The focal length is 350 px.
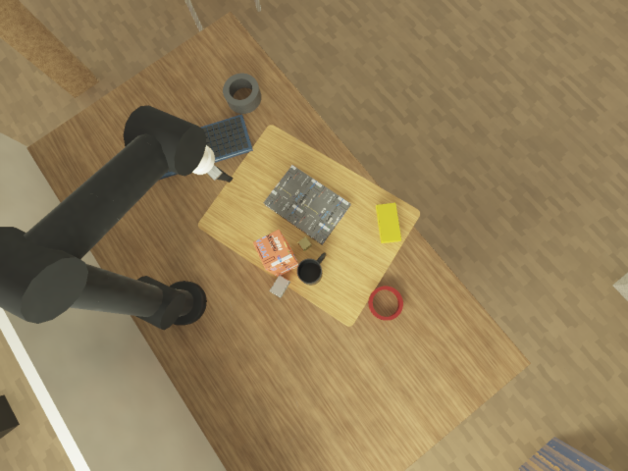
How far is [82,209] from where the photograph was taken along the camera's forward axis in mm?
501

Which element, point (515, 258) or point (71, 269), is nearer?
point (71, 269)

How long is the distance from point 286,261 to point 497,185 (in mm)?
1500

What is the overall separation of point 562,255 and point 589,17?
1454 mm

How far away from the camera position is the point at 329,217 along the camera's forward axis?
104.2 centimetres

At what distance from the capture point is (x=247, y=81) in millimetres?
1127

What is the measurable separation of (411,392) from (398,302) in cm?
24.5

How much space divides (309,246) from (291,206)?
135 millimetres

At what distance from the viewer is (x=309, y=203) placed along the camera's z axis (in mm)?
1053

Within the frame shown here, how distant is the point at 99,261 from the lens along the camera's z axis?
1.071 m

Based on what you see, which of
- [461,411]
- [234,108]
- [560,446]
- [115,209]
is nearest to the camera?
[115,209]

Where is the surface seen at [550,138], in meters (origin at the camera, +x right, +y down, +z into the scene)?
(1.301, -0.531, 1.909)

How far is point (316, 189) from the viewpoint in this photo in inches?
41.75

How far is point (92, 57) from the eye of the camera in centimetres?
215.1

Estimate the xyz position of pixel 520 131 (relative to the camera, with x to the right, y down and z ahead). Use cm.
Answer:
(114.4, -57.3, 192.5)

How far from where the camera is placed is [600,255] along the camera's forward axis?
177.4 cm

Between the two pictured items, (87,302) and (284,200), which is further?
(284,200)
